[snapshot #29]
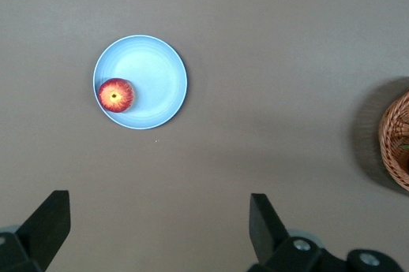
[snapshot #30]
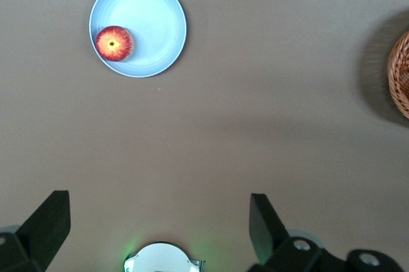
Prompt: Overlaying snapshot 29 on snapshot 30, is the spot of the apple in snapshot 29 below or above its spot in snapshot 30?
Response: below

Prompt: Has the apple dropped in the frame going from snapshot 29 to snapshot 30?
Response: no

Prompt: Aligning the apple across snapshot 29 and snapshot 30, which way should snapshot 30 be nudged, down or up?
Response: down

